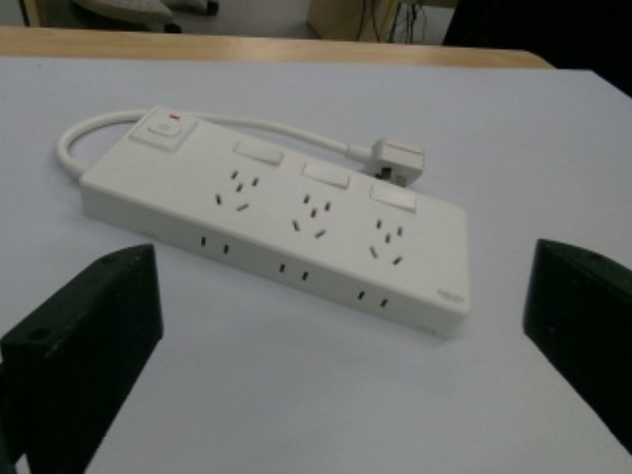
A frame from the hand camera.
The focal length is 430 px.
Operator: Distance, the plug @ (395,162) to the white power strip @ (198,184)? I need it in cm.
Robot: About 13.0 cm, straight-line.
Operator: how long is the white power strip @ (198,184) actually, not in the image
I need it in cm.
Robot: Probably 20.9 cm.
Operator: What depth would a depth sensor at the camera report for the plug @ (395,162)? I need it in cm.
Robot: Its depth is about 28.4 cm.
